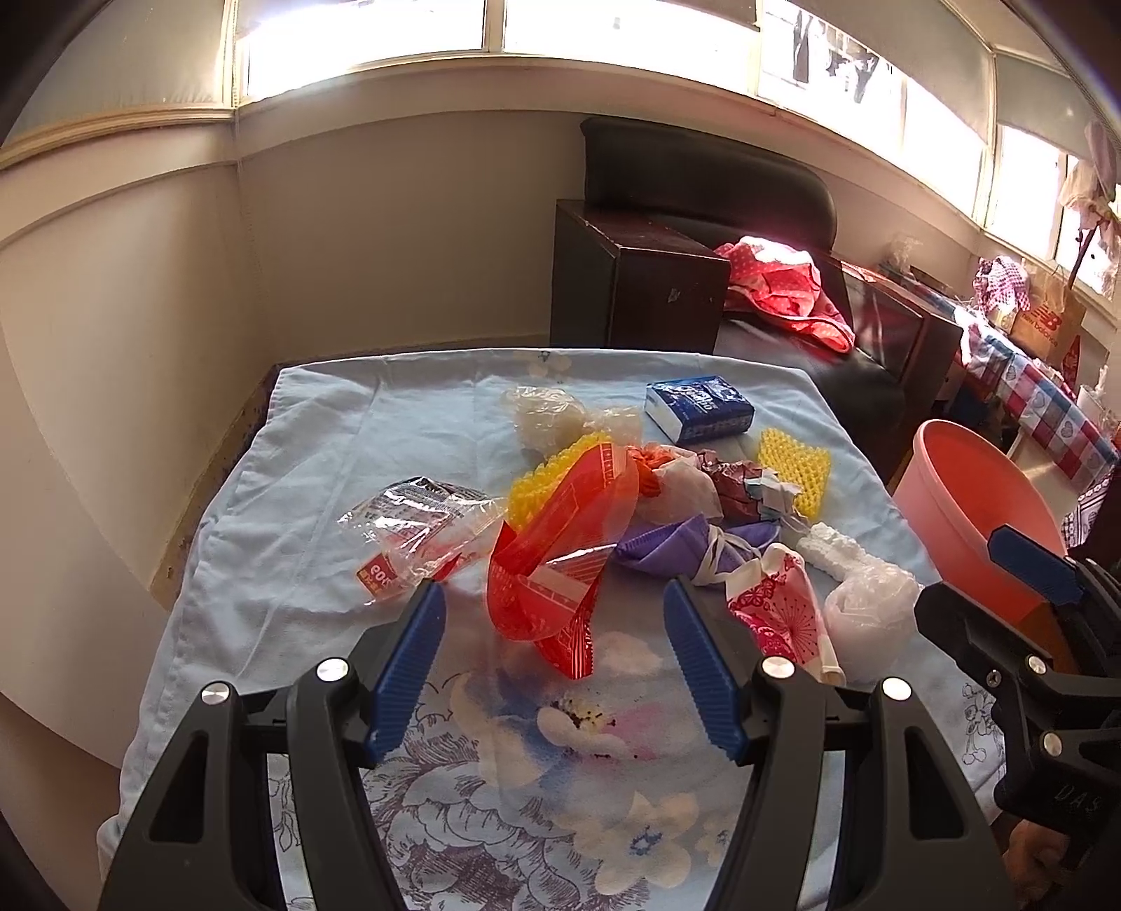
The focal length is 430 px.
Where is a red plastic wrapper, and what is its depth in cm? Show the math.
Pixel: (543, 577)
Endpoints: (534, 642), (583, 455)
Size in the image = √((583 - 534)² + (642 - 455)²) = 193 px
Physical size ≈ 7.4 cm
Depth = focal length × physical size / size in the image = 430 × 7.4 / 193 = 16.5 cm
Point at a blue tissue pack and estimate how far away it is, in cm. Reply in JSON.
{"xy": [694, 409], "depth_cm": 30.7}
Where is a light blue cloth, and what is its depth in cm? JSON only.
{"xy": [534, 789], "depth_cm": 14.3}
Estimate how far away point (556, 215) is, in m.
1.086
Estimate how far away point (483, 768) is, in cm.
14.8
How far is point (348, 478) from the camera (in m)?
0.274
